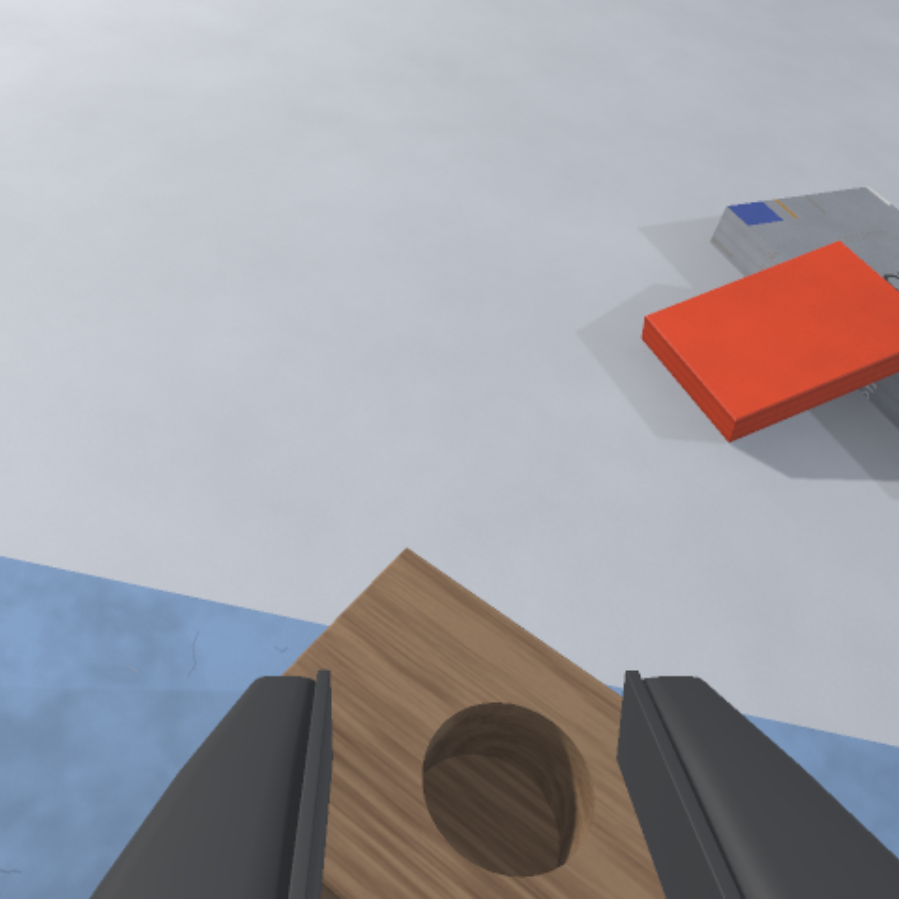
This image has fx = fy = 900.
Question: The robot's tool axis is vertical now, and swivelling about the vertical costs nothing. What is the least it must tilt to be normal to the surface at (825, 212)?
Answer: 0°

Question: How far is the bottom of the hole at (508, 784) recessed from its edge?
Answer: 0.020 meters

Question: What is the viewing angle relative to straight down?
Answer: 44°

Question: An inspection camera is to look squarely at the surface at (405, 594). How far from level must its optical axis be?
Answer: 90°

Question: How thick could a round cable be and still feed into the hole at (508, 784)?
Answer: 0.026 meters

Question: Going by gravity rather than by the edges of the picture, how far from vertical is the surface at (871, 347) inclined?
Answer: 75°

